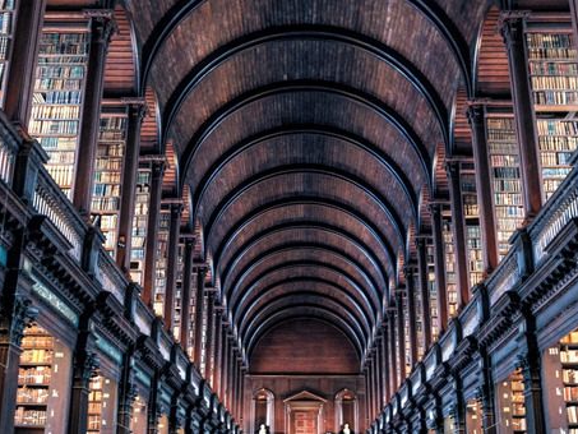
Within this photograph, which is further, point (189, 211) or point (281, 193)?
point (281, 193)

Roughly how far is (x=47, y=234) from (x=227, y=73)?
36.6 feet

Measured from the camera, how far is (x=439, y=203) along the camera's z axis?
18822 mm

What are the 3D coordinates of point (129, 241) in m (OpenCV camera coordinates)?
(-2.78, 0.43, 13.33)

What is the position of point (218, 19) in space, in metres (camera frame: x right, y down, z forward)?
(-1.55, -4.37, 16.88)

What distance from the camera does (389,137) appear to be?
21.7 metres

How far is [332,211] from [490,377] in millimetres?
17177

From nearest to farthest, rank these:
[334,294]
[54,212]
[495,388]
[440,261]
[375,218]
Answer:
1. [54,212]
2. [495,388]
3. [440,261]
4. [375,218]
5. [334,294]

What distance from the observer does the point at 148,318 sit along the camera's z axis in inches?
584

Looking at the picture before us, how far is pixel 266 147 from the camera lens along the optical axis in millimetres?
24519

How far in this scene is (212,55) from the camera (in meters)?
17.7

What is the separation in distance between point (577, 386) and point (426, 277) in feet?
33.3

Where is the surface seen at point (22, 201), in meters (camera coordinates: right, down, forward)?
(-2.81, -0.17, 8.06)

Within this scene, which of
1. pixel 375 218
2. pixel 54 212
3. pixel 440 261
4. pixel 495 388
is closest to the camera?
pixel 54 212

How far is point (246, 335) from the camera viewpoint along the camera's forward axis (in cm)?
4136

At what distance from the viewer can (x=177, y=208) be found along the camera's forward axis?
1909 cm

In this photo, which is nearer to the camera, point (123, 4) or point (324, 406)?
point (123, 4)

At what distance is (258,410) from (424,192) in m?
25.3

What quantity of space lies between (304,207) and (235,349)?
10.1 meters

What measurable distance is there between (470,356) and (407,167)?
29.1 ft

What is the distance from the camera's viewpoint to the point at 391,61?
17.6 meters

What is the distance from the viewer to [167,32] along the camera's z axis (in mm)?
15120

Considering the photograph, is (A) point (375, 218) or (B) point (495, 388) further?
(A) point (375, 218)
